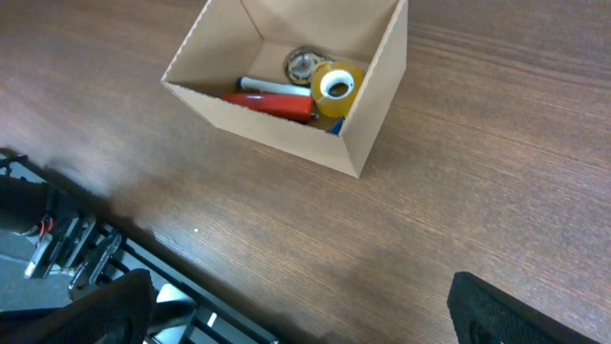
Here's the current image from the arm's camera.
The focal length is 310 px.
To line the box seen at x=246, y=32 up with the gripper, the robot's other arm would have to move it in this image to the right.
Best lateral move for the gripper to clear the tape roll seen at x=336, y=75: left.
